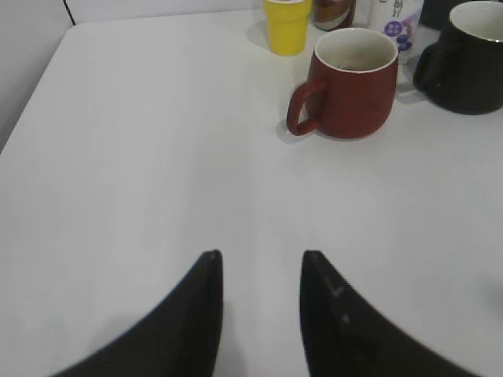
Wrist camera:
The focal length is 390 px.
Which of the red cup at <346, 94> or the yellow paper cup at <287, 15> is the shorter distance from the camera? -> The red cup.
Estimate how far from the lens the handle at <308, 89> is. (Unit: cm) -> 36.0 cm.
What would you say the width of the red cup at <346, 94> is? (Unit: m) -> 0.082 m.
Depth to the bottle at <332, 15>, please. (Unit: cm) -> 52.7 cm.
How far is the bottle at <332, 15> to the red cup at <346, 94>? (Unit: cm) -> 21.9 cm.
